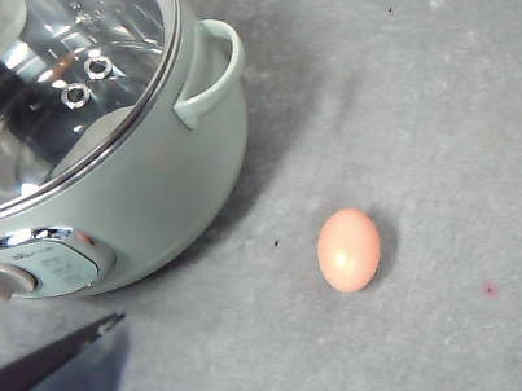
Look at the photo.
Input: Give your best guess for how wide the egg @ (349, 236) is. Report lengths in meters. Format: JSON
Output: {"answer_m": 0.042}
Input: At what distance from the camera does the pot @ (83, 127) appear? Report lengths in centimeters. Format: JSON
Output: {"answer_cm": 48.0}
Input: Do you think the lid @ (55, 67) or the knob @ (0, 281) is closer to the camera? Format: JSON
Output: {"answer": "knob"}
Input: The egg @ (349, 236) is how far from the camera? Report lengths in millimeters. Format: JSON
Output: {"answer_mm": 384}
